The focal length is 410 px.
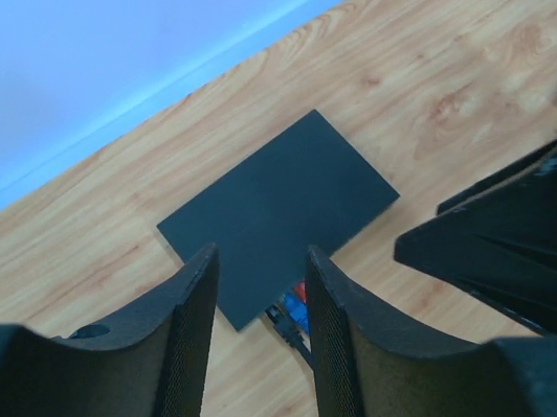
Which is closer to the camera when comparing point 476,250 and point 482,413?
point 482,413

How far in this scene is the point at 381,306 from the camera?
0.307 ft

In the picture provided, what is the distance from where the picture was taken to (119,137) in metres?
0.353

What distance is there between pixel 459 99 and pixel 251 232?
22.6 cm

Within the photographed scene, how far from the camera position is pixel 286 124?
0.359 meters

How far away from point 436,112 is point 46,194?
1.128ft

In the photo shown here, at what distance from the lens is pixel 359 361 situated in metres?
0.068

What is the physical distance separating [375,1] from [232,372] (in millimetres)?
367

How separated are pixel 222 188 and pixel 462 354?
0.280m

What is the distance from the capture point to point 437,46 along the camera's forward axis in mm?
389

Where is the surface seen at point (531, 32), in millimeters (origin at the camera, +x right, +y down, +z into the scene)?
(243, -169, 396)

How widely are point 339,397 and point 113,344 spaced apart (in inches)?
1.84

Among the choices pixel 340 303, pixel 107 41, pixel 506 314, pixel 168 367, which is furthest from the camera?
pixel 107 41

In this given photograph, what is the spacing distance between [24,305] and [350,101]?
0.317m

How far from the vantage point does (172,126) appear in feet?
1.170

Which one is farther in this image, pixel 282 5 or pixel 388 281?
pixel 282 5

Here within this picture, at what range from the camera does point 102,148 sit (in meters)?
0.349

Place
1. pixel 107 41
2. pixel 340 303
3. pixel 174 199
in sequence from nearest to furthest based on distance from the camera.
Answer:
pixel 340 303 → pixel 107 41 → pixel 174 199

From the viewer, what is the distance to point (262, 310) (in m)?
0.284

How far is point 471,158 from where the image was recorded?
1.154 ft

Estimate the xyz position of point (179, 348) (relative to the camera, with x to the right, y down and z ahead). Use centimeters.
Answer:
(-2.0, 2.8, 8.2)

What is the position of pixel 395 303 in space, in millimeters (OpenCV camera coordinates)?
(88, 72, 312)
